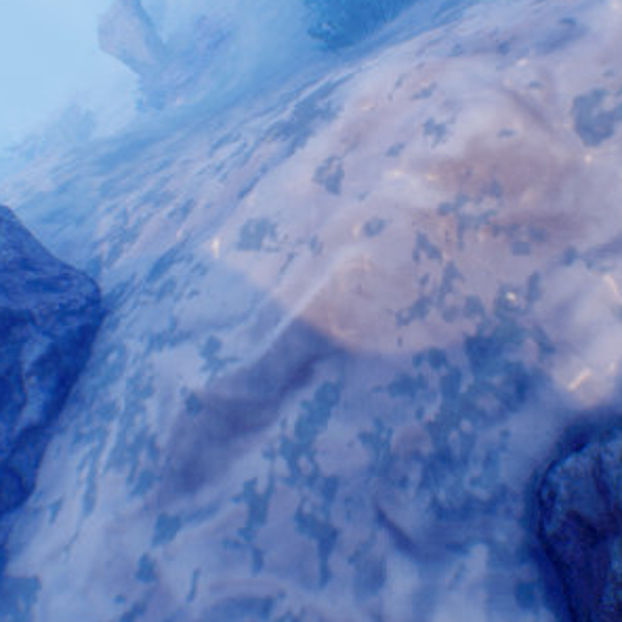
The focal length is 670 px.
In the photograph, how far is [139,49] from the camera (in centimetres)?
1752

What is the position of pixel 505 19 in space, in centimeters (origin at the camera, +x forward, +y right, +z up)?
(571, 178, 267)

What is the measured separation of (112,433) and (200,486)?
42.5 inches

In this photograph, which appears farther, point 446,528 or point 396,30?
point 396,30

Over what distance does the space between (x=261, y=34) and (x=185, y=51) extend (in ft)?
13.8

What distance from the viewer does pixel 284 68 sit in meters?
12.4

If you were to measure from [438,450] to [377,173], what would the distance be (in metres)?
2.26

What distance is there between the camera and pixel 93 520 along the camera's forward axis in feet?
18.2

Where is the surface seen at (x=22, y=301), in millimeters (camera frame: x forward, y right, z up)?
(6939, -2783, 150)

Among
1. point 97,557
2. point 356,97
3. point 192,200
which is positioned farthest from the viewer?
point 192,200

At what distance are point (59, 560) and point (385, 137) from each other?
4.15 meters

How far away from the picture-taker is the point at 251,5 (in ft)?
52.2

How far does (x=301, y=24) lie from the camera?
13167 mm

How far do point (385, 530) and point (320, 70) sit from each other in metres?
7.19

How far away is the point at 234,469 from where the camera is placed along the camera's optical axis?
5.14 m

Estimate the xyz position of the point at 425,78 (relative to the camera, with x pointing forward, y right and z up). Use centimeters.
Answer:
(560, 101, 204)

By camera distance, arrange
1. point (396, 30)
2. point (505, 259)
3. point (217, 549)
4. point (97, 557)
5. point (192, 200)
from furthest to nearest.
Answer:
point (396, 30) → point (192, 200) → point (97, 557) → point (217, 549) → point (505, 259)

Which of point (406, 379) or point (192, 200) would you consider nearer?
point (406, 379)

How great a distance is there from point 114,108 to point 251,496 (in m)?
22.4

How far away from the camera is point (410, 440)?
4625 mm

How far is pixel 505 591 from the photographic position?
4.12 m

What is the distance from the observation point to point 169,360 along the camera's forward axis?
5867 mm

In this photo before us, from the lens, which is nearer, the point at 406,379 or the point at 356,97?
the point at 406,379
